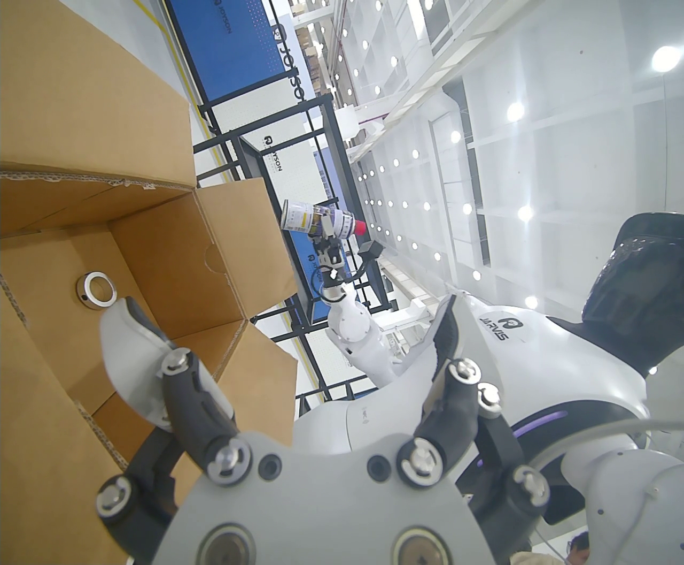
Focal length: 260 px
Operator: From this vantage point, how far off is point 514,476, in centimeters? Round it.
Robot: 6 cm
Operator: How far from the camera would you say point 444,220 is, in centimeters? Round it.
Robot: 609 cm
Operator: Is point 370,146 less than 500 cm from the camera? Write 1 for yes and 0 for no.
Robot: 0
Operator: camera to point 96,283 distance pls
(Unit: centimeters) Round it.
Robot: 34 cm
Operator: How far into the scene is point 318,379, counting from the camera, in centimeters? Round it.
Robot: 350 cm
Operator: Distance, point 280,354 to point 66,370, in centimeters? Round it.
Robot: 28 cm
